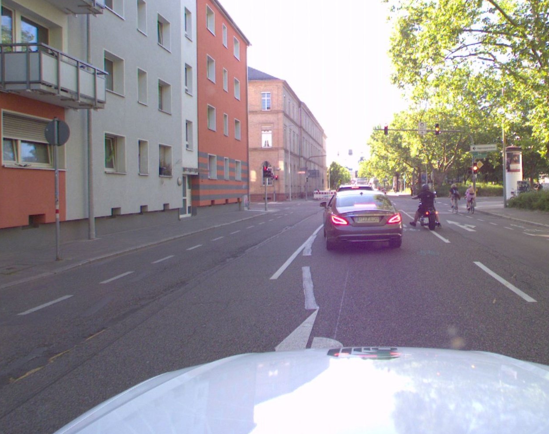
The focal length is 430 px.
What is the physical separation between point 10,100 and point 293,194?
44.4m

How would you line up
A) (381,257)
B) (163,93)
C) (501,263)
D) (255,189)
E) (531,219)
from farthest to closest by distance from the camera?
1. (255,189)
2. (163,93)
3. (531,219)
4. (381,257)
5. (501,263)

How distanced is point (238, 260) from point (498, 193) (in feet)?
152

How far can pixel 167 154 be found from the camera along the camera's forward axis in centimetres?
2027

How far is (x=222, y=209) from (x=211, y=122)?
524 centimetres

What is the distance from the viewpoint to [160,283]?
7.92 metres

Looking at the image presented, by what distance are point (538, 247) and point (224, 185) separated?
20273 mm

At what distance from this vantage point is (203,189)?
23973 millimetres

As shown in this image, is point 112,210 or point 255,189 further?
point 255,189

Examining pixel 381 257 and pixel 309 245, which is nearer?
pixel 381 257

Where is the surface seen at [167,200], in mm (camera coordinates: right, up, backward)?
(-4399, 750, -19821)

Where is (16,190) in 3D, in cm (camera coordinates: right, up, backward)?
(-614, 70, -1196)

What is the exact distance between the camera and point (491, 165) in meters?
58.1

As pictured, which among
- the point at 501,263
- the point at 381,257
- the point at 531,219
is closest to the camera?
the point at 501,263

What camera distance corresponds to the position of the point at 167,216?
798 inches

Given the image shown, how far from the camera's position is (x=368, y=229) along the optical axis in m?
9.49

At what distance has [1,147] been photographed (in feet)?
37.6

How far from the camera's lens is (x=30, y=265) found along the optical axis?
10.4 meters

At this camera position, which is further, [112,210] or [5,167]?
[112,210]

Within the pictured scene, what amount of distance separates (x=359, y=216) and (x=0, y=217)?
843 cm

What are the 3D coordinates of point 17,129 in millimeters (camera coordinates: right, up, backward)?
(-6409, 2274, -12387)

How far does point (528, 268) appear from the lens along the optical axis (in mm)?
7236

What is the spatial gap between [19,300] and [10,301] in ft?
0.35
